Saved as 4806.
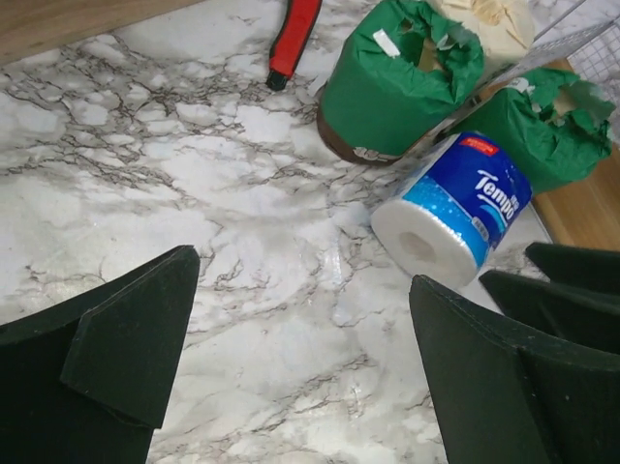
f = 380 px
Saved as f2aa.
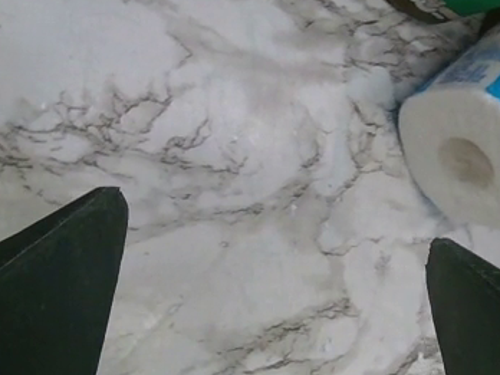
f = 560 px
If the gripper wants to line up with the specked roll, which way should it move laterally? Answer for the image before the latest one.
Right.

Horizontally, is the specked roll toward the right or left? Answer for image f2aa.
Right.

